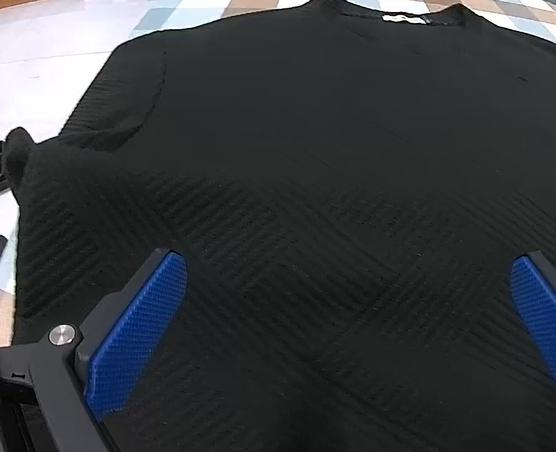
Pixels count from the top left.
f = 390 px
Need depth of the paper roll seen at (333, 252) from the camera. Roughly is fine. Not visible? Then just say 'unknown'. unknown
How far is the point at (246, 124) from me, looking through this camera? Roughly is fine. ~32 centimeters.
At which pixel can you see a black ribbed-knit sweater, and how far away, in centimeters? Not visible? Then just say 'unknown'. (358, 147), 30 centimeters
